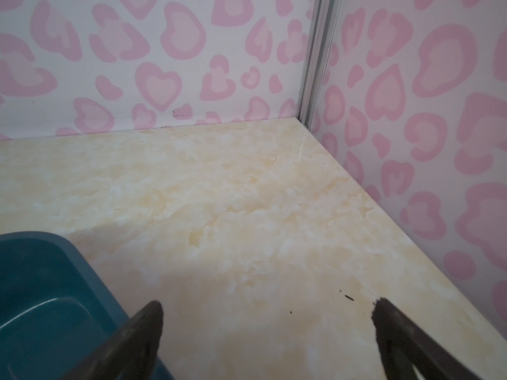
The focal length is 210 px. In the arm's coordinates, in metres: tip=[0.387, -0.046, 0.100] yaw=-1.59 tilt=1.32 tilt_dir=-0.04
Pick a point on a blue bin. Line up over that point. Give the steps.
Blue bin: at (44, 312)
Going straight down, the gripper lands at: (256, 365)
Gap right in the picture ≈ -0.166 m
Gap up in the picture ≈ 0.030 m
Picture right, in the arm's axes = (cos(yaw), sin(yaw)) = (cos(-1.59), sin(-1.59)) = (-0.019, -1.000)
Picture up, in the arm's axes = (-sin(yaw), cos(yaw)) = (1.000, -0.019)
Move = gap right × picture right + gap up × picture up = -0.166 × (-0.019, -1.000) + 0.030 × (1.000, -0.019) = (0.033, 0.165) m
New position = tip + move = (0.387, -0.046) + (0.033, 0.165) = (0.420, 0.119) m
Length of the move = √(0.033² + 0.165²) = 0.168 m
Lined up to begin with (within 0.02 m)? 0.168 ≥ 0.02, so no
